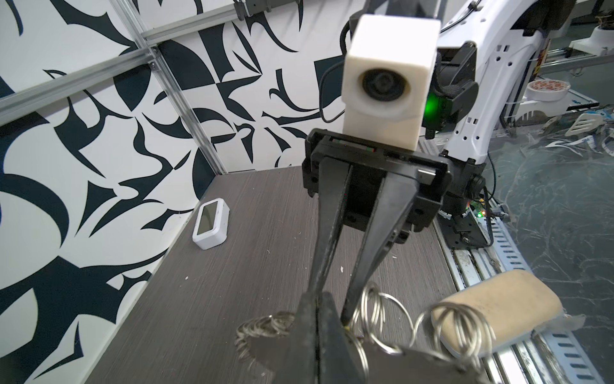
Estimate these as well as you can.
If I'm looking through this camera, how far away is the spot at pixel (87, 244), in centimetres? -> 47.1 centimetres
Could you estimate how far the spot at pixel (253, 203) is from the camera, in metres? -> 0.685 metres
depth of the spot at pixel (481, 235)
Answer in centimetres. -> 44.1 centimetres
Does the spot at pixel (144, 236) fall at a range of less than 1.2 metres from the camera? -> yes
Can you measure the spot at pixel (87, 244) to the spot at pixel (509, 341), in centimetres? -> 79.8 centimetres
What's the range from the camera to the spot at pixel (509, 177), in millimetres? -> 535 millimetres
